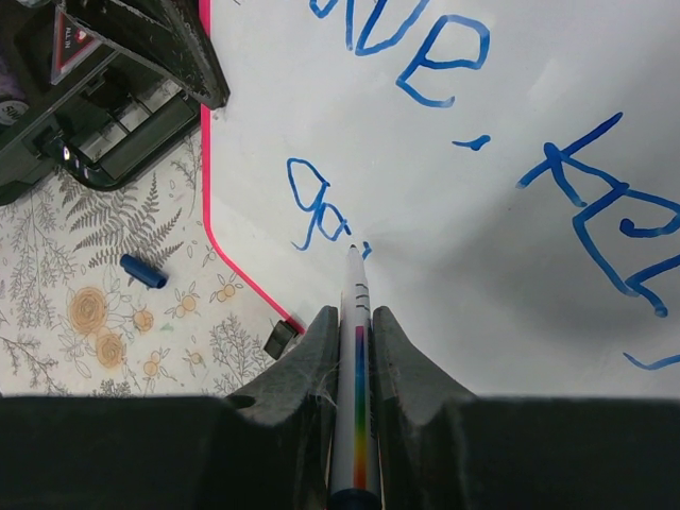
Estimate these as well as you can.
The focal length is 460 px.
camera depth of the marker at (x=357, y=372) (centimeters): 10.9
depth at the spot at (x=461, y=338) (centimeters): 19.9
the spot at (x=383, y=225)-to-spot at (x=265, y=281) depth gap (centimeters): 10.9
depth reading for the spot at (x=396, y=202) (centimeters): 18.3
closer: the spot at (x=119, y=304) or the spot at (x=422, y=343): spot at (x=422, y=343)
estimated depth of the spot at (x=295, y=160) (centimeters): 21.3
